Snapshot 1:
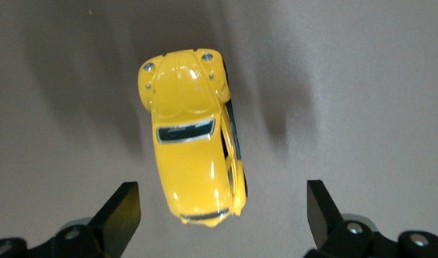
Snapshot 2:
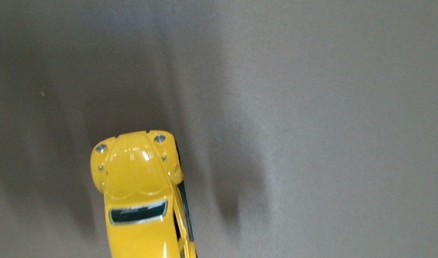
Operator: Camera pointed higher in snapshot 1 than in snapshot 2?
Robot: No
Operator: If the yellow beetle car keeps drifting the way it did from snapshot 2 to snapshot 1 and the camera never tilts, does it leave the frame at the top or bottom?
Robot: Top
